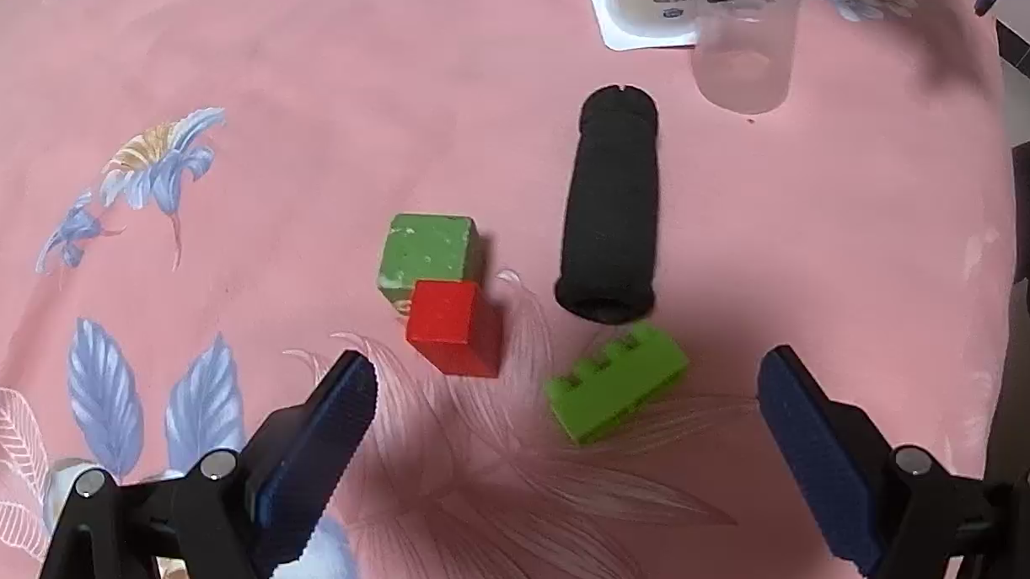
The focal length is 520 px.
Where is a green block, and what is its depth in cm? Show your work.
Pixel: (591, 400)
Edge pixels: (558, 419), (674, 342)
Apparent size = sqrt((674 - 558)^2 + (419 - 342)^2) = 139 px
Physical size: about 4.3 cm
Distance = focal length * physical size / apparent size = 520 * 4.3 / 139 = 16.1 cm
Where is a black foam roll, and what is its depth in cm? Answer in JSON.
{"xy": [609, 237], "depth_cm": 16.5}
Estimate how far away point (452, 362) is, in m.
0.16
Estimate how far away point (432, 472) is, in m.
0.15
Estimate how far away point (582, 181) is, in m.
0.18
